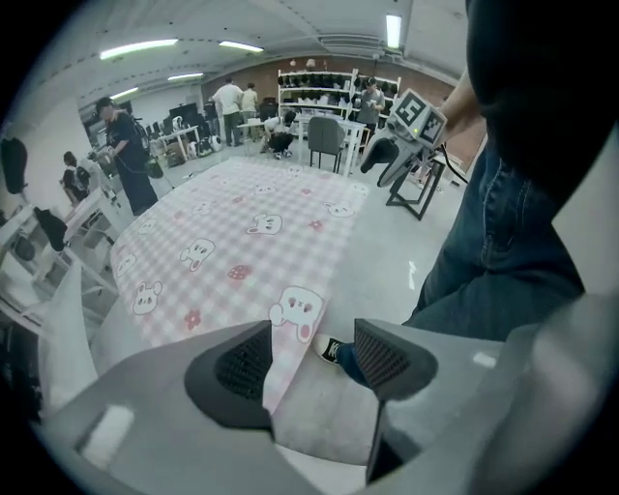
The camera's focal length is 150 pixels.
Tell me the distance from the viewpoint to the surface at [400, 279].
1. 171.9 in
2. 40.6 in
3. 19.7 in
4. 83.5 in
2

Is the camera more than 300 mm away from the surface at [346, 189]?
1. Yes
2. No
1

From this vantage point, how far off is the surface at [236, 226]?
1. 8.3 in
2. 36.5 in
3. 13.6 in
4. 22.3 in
3

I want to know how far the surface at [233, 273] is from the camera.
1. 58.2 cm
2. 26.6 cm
2

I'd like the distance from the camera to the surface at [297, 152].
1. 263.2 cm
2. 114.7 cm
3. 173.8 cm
1

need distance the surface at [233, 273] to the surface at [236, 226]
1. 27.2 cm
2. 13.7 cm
2

